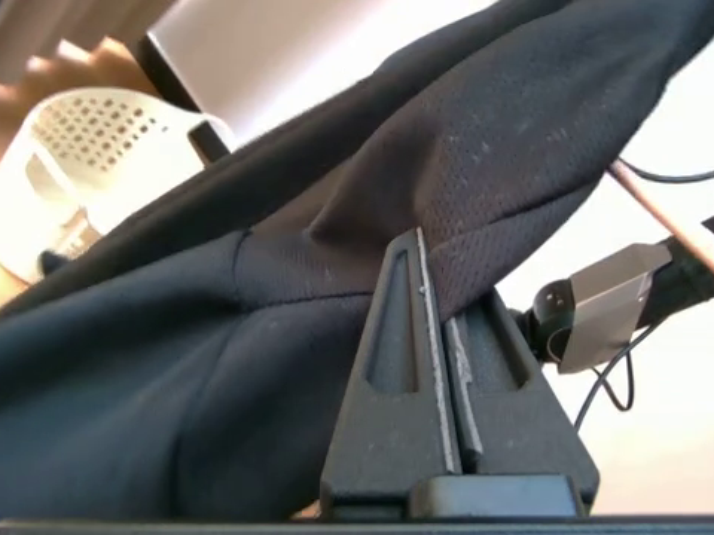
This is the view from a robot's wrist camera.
Need the camera-distance difference: the spot at pixel <11, 57> minus the spot at pixel <643, 317>. No need to be exact. about 62 centimeters
Need the camera-distance difference: the spot at pixel <88, 63> minus the spot at pixel <133, 183>. No need to be exact. about 20 centimeters
Need the camera-distance difference: the spot at pixel <667, 397> minus the spot at pixel <640, 297>. No need to be exact. about 69 centimeters
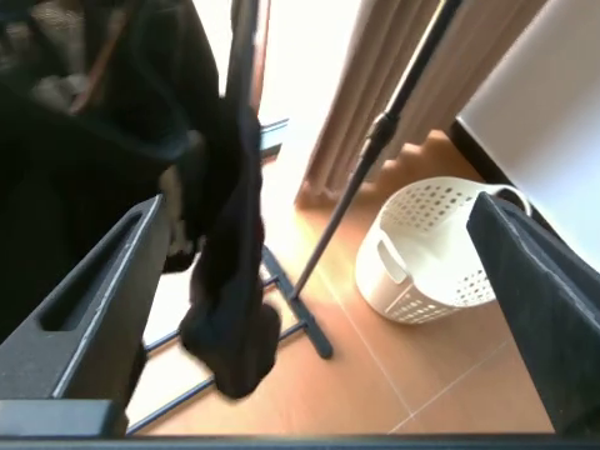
Need the camera-distance difference: the spot at pixel <280, 223> minus the spot at pixel <155, 109>. No need to be exact. about 119 centimeters
Need the camera-distance difference: the spot at pixel <516, 88> minus the spot at pixel <153, 166>. No need to be exact. about 123 centimeters
Need the camera-distance difference: the spot at pixel <473, 156> minus the spot at pixel <461, 330>. No need to be exact. about 37 centimeters
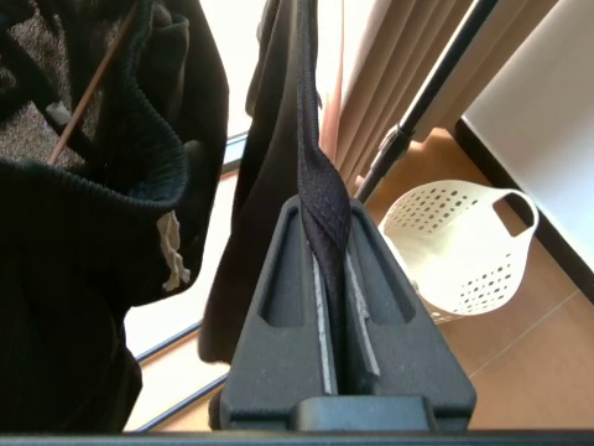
Need the camera-distance difference: the spot at pixel <558, 169> minus the spot at pixel <78, 248>. No need to be exact. about 124 centimeters
Need the camera-distance difference: the spot at pixel <479, 278> minus the spot at pixel <3, 392>. No need to be exact. about 105 centimeters
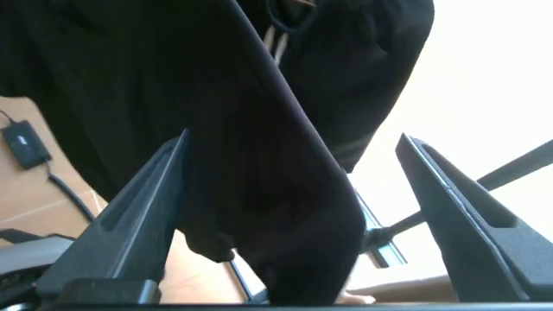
Need the camera-distance difference: the spot at pixel <23, 129> minus the spot at pixel <16, 216>. No need to be exact. about 17 centimeters
Need the camera-distance difference: the spot at pixel <244, 286> minus the spot at pixel <327, 110>. No need to be exact. about 56 centimeters
